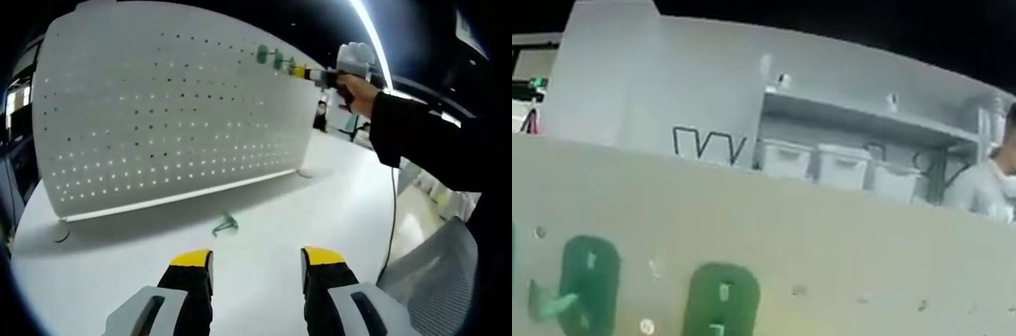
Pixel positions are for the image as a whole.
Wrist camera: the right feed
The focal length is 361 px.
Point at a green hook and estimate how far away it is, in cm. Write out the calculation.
Pixel: (720, 314)
Edge pixels: (684, 309), (755, 322)
Span in the image = sqrt((755 - 684)**2 + (322 - 309)**2) = 72 px
True span ~ 2.6 cm
Depth = focal length * true span / span in the image = 361 * 2.6 / 72 = 13.0 cm
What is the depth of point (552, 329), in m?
0.13
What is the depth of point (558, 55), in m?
2.67
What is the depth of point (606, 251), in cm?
13.2
